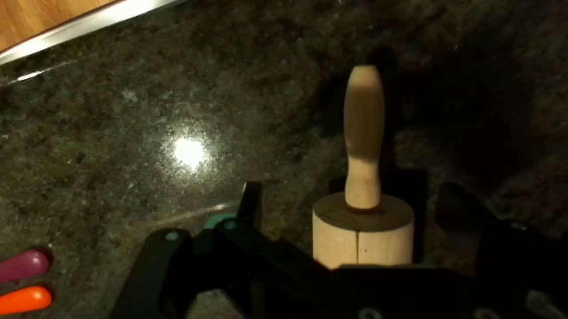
Tell me how far it is between the rolling pin seen at [364, 177] and the spot at [534, 13]. In cm, please.

14.4

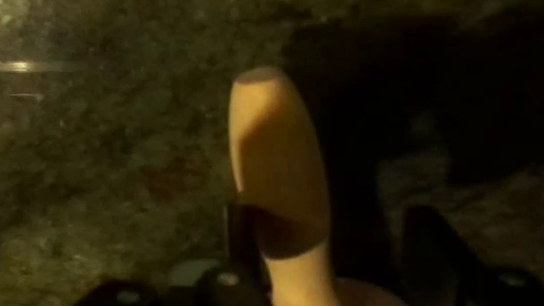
Tell me how far it is between the spot at [482, 204] and the handle seen at [280, 151]. In cm, please.

8.7

